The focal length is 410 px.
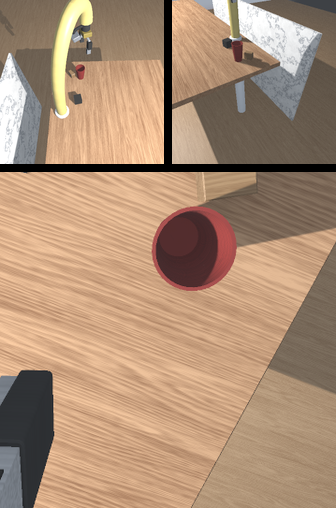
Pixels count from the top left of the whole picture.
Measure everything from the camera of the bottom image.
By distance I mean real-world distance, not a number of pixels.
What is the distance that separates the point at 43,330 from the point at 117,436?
15.7cm

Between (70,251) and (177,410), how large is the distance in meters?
0.220

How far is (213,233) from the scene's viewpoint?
0.359m

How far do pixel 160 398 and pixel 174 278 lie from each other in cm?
18.6

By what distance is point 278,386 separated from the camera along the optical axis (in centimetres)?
148.1

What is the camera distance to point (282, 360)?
144.9 centimetres

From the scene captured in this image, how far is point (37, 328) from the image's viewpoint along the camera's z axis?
0.438 meters

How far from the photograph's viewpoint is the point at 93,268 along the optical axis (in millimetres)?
421

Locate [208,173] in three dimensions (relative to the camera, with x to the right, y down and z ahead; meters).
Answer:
(0.036, -0.148, 0.361)

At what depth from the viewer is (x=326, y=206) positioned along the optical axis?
16.63 inches

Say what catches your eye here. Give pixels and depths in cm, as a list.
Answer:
- cup [194,248]: 42.0 cm
- block [226,180]: 36.5 cm

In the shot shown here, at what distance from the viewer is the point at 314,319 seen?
4.618 ft

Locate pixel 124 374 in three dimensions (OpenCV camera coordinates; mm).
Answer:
(-51, 40, 466)

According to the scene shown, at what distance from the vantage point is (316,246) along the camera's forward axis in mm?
435
